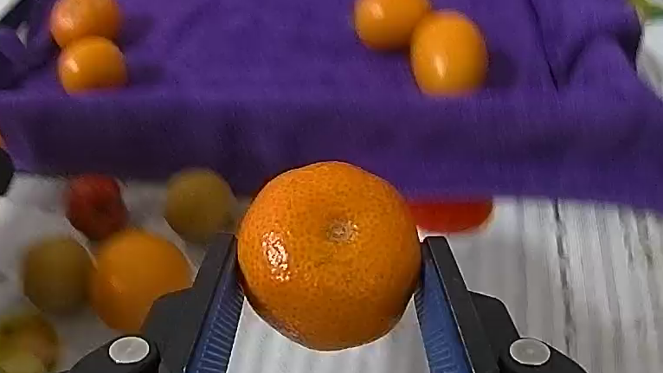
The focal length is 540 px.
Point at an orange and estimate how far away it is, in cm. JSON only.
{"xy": [326, 238], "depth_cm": 10.5}
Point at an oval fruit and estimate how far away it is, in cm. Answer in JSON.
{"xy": [447, 47], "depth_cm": 20.7}
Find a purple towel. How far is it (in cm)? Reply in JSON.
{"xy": [249, 74], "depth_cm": 25.2}
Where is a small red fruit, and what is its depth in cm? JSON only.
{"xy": [95, 211], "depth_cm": 18.5}
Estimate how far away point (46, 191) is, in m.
0.216
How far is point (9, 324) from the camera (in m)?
0.165
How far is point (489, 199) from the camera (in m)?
0.184
